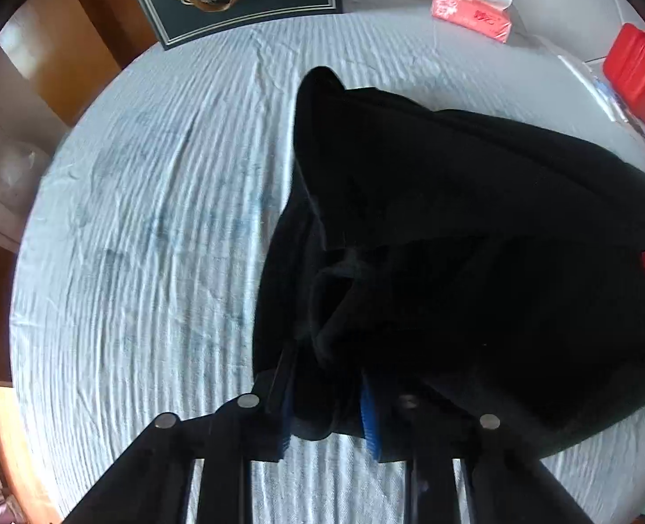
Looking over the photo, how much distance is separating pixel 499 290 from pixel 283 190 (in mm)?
115

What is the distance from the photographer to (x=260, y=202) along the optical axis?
12.8 cm

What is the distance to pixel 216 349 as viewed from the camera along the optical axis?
105 mm

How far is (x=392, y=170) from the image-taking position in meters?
0.131

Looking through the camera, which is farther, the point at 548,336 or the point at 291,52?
the point at 291,52

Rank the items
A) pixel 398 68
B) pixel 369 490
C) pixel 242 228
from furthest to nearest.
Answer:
1. pixel 398 68
2. pixel 242 228
3. pixel 369 490

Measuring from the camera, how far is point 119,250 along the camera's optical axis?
12.6cm

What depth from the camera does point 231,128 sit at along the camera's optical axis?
5.83 inches

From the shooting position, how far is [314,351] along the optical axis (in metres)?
0.101

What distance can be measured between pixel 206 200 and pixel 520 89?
269 millimetres

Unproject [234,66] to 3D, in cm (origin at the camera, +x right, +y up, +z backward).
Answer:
(-7.4, 16.6, -17.8)

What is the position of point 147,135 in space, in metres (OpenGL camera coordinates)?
(-0.130, 0.097, -0.158)

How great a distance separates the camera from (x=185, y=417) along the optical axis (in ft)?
0.314

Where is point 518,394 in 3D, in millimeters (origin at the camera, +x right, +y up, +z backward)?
(91, -59, -91)

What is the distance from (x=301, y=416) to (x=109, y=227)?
0.155 meters

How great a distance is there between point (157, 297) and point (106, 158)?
14.7 centimetres

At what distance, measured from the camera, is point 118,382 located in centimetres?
10.1

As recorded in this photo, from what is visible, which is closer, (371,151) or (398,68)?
(371,151)

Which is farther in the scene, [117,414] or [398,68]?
[398,68]

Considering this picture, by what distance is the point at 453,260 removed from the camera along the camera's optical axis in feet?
0.368

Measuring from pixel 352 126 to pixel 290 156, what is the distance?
4.1cm

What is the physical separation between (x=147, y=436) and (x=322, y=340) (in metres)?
0.071

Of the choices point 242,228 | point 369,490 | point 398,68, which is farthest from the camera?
point 398,68
